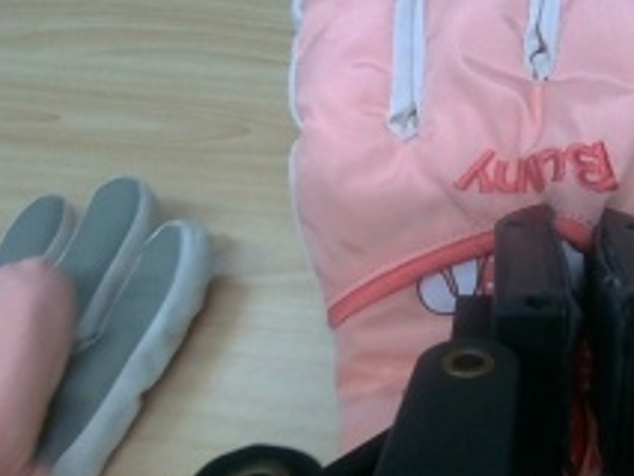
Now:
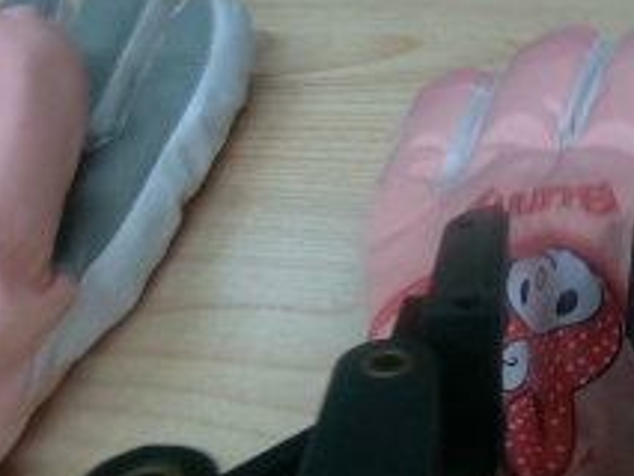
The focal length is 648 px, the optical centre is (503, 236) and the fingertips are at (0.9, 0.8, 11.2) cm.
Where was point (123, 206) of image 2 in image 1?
[94, 405]
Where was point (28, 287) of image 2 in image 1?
out of view
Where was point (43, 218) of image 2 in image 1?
[30, 426]
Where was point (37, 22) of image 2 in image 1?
[42, 271]
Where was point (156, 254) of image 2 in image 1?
[116, 438]
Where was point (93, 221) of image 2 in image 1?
[70, 416]
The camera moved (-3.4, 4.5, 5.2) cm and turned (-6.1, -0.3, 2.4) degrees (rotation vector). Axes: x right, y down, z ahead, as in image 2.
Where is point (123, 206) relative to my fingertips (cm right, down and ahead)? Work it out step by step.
Same point in image 1: (94, 405)
Lens distortion: small
Corrected for the turn = (94, 405) rotated by (6.1, 0.3, -2.4) degrees = (114, 349)
Disparity in y = 349 - 206 = 143 px
Pixels from centre = 349 - 236 = 113 px
Depth = (focal length * move down - pixels from centre * move ahead) / disparity = (648 * 4.5 - 113 * 5.2) / 143 = (2916 - 587.6) / 143 = 2328.4 / 143 = 16.3 cm
Right of the camera = (x - centre x) * depth / focal length = (123 - 503) * 16.3 / 648 = -9.6 cm
Down from the camera = (y - centre y) * depth / focal length = (206 - 236) * 16.3 / 648 = -0.8 cm
From the fingertips = (right, down, depth) - fingertips = (-9.6, -0.8, 16.3) - (0.9, 0.8, 11.2) = (-10.5, -1.6, 5.1) cm
Between the fingers? no
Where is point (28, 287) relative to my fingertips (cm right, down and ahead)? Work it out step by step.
Same point in image 1: out of view, so can't triangulate
Estimated depth: about 13.5 cm
Right of the camera = (x - centre x) * depth / focal length = (28 - 503) * 13.5 / 648 = -9.9 cm
Down from the camera = (y - centre y) * depth / focal length = (287 - 236) * 13.5 / 648 = 1.1 cm
From the fingertips = (right, down, depth) - fingertips = (-9.9, 1.1, 13.5) - (0.9, 0.8, 11.2) = (-10.8, 0.3, 2.3) cm
Between the fingers? no
